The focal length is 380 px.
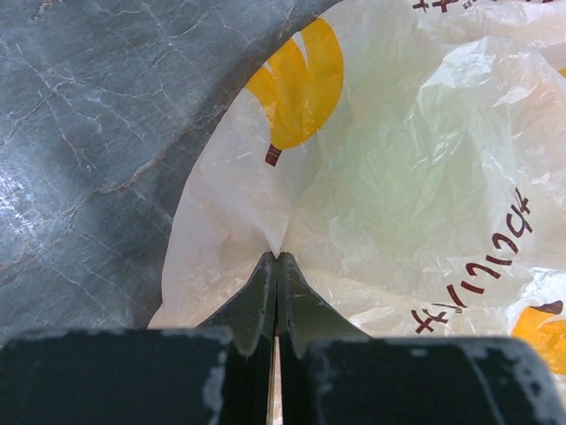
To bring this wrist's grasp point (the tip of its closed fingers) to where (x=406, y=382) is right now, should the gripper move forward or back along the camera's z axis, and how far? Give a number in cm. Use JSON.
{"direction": "back", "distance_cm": 11.9}

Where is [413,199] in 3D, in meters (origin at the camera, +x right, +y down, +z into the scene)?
(0.063, -0.006, 0.186)

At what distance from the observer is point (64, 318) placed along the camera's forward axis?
15.5 cm

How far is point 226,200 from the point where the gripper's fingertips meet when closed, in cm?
3.1

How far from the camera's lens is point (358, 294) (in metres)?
0.178

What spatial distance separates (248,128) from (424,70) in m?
0.090

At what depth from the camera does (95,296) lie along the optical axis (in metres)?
0.159

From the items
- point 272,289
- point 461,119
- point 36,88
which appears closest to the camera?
point 272,289

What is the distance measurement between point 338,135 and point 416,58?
51 mm

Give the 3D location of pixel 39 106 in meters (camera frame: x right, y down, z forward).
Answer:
(-0.086, -0.037, 0.135)

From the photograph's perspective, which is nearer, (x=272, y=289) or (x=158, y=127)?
(x=272, y=289)

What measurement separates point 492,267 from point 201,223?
145 mm

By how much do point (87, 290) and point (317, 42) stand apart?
142mm

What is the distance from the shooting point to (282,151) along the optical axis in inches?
6.50

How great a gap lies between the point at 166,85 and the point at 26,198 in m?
0.067

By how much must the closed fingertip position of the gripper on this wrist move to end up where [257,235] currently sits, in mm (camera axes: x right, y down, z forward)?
(-8, -10, 2)

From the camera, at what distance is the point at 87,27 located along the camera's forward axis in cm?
13.5

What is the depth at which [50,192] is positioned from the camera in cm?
14.3

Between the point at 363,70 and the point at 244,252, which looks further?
the point at 363,70

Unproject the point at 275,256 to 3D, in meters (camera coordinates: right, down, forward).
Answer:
(-0.003, 0.016, 0.142)

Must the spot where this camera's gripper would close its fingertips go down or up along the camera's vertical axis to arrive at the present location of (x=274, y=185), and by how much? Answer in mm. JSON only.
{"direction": "up", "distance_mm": 30}

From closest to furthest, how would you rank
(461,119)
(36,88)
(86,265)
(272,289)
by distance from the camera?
(272,289)
(36,88)
(86,265)
(461,119)

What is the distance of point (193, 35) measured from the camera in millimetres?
152

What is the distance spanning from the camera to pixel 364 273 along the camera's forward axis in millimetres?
180

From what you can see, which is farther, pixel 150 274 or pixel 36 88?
pixel 150 274

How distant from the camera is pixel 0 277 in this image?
14.2cm

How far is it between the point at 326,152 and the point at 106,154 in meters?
0.093
